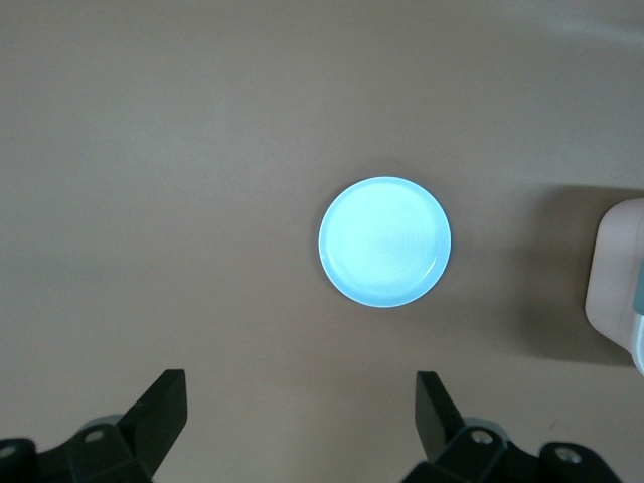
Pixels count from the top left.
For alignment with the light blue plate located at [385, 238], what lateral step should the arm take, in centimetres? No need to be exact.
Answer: 10 to the right
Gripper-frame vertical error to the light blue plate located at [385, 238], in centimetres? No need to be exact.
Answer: 4 up
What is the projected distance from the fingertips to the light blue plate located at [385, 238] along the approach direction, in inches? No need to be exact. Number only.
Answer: 16
